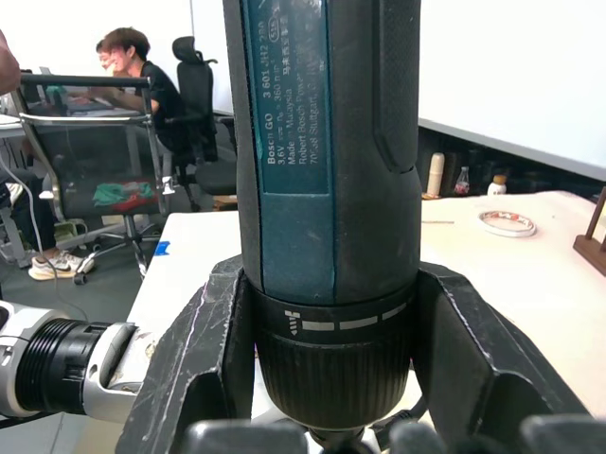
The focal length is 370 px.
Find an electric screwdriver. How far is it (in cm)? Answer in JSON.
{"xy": [325, 71], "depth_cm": 6.0}
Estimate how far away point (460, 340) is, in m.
0.064
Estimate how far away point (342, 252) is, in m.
0.067
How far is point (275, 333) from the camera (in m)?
0.076
